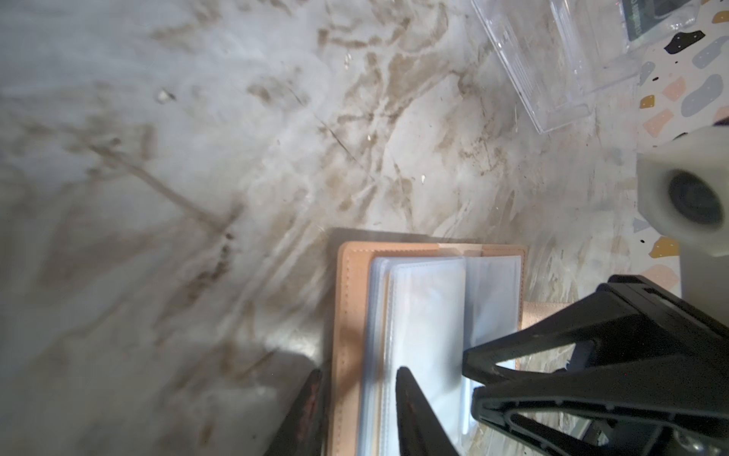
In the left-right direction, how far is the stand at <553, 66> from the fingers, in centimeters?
right by 16.3 centimeters
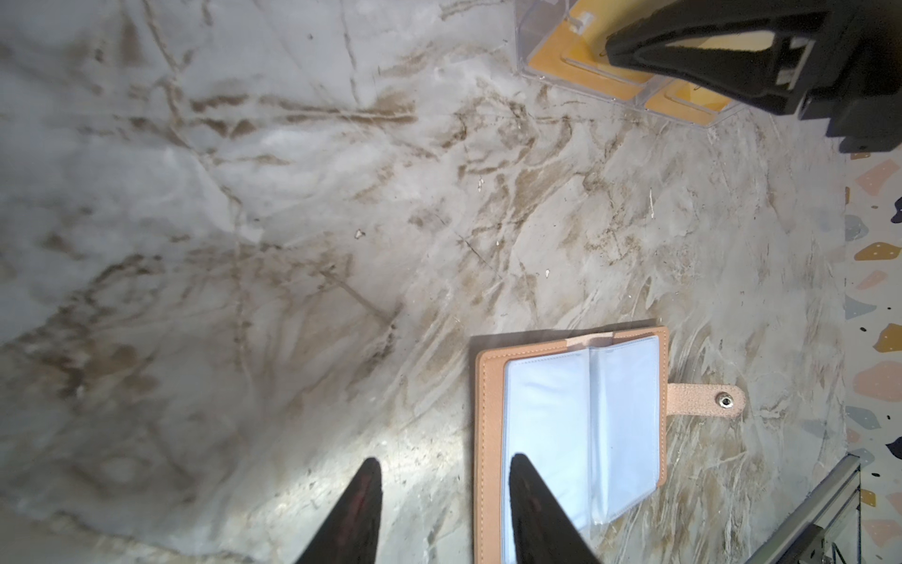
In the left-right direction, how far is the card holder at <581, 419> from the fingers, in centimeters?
right by 7.3 centimeters
